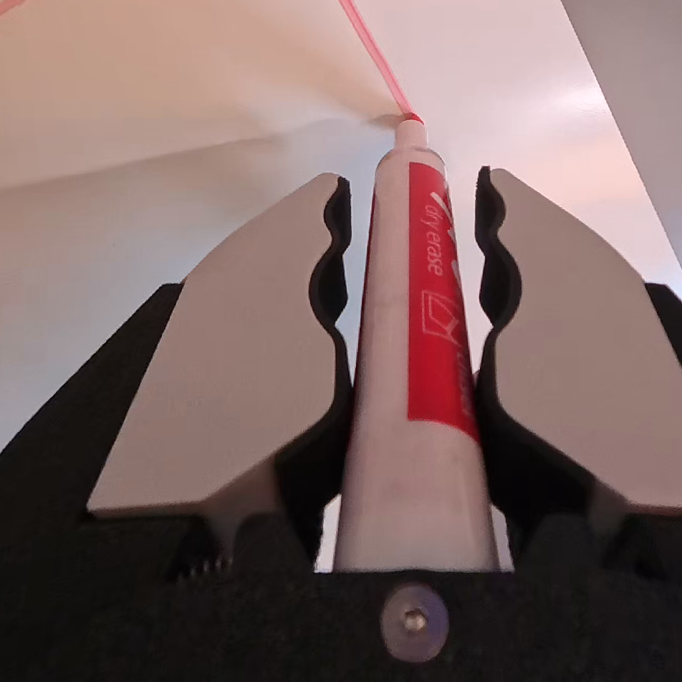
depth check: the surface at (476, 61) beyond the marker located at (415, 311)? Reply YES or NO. YES
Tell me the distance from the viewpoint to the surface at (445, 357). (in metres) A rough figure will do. 0.08 metres
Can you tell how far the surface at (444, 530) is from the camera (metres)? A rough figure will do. 0.07 metres
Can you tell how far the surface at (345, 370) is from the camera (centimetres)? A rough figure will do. 8 centimetres
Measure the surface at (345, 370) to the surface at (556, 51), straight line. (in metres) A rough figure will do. 0.12 metres
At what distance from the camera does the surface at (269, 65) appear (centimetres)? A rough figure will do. 14 centimetres
